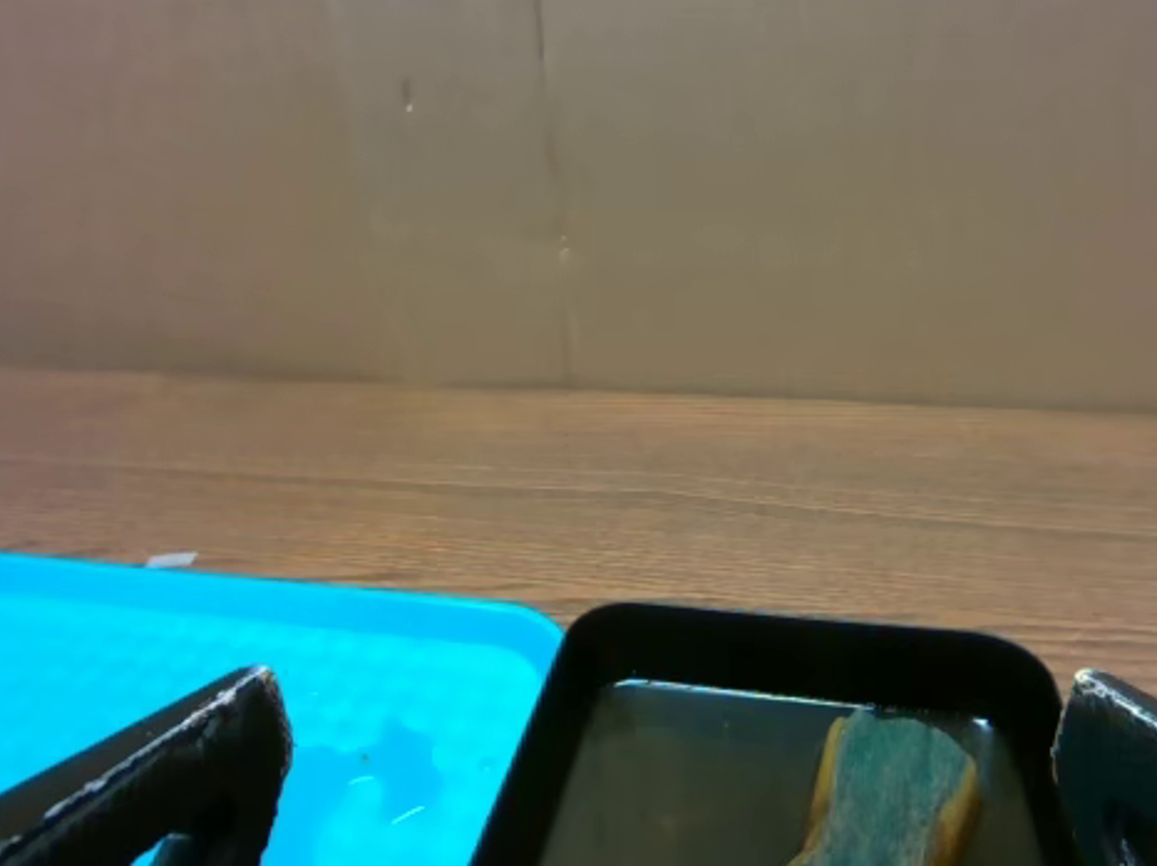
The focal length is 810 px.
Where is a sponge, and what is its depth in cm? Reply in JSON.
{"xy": [892, 812], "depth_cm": 26.5}
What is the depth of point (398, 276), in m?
0.646
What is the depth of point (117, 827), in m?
0.067
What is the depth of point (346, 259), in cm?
64.6
